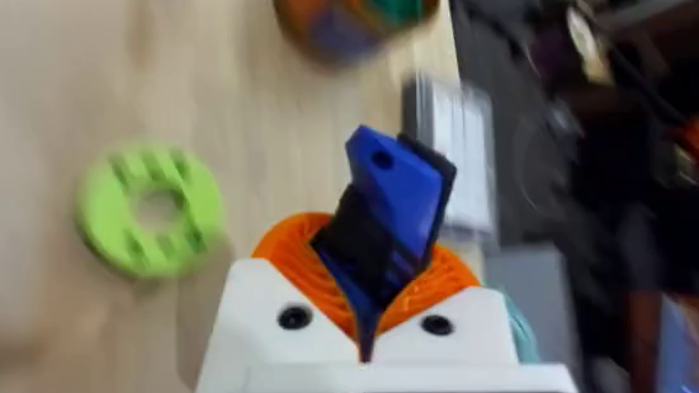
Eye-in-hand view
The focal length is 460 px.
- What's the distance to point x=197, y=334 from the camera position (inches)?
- It's about 12.9 in away.
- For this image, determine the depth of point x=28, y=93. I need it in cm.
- It's roughly 28.8 cm from the lens.
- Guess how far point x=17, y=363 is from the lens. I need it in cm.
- Approximately 25.9 cm.
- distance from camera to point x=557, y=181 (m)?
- I'd say 2.673 m.
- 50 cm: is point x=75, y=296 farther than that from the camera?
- nope
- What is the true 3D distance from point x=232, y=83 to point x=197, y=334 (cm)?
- Around 20.0 cm, point to point.
